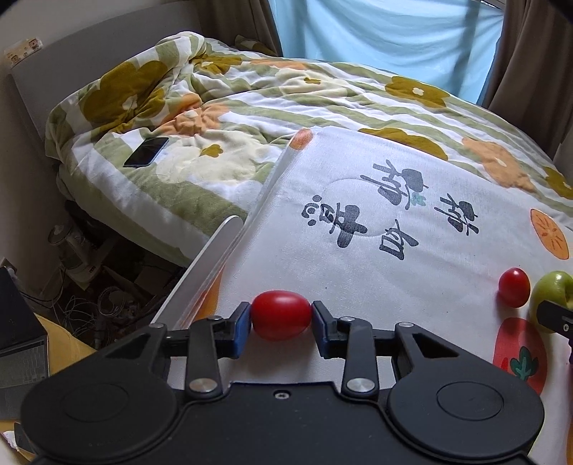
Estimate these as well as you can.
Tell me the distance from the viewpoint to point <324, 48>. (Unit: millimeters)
The camera is 1174 mm from point <324, 48>.
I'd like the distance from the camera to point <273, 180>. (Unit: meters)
Around 0.225 m.
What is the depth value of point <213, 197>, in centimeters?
Around 47.8 cm.
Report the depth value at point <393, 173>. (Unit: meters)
Estimated at 0.250 m.
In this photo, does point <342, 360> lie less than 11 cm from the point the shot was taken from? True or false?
false
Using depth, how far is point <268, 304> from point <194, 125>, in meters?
About 0.698 m, straight-line.
